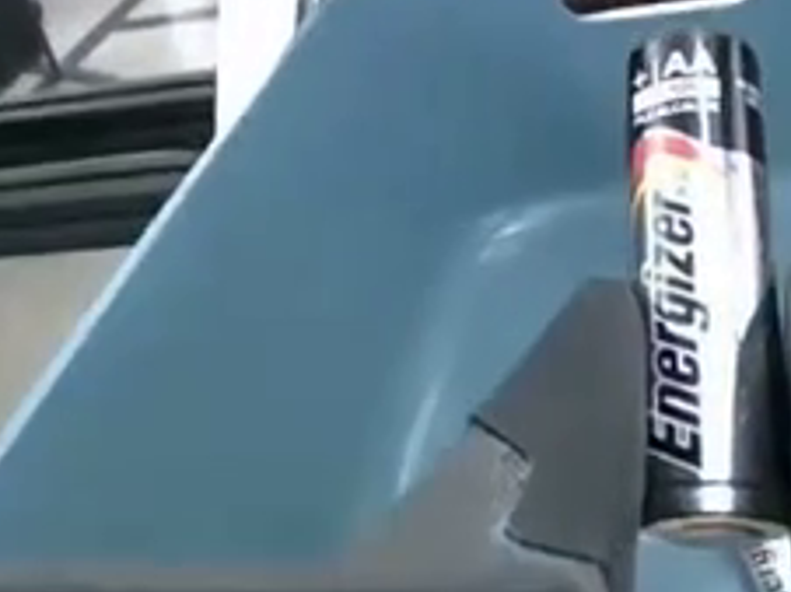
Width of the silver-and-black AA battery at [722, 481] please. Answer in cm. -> 1.2
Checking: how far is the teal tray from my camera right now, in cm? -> 26.2
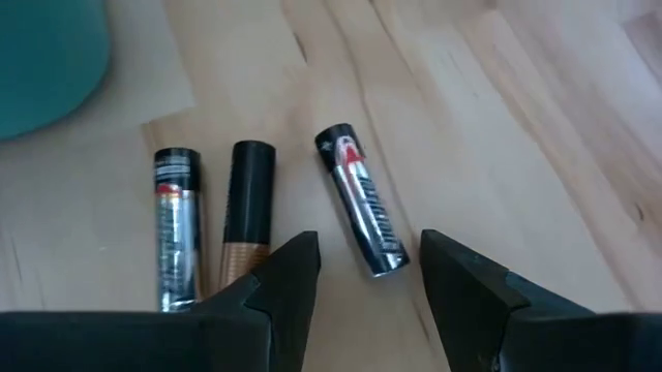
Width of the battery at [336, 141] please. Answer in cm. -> 1.1
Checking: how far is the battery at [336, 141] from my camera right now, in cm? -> 10.8
